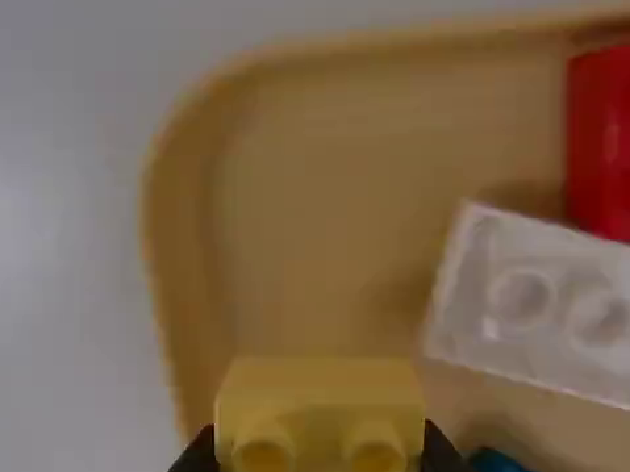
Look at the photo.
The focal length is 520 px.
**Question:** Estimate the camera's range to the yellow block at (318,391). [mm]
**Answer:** Roughly 81 mm.

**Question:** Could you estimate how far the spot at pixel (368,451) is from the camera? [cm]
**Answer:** Roughly 7.6 cm.

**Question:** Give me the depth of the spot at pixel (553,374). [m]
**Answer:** Roughly 0.107 m.

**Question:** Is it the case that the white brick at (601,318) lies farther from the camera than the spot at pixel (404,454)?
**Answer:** Yes.

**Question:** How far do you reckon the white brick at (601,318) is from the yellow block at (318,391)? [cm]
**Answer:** Roughly 6.3 cm.

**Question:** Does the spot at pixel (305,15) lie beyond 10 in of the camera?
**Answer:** No.

